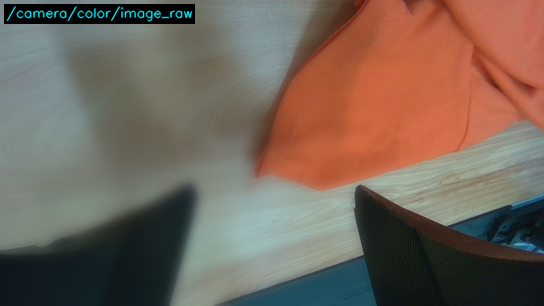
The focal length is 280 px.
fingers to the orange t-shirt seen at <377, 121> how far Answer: The orange t-shirt seen at <377, 121> is 9.8 cm away.
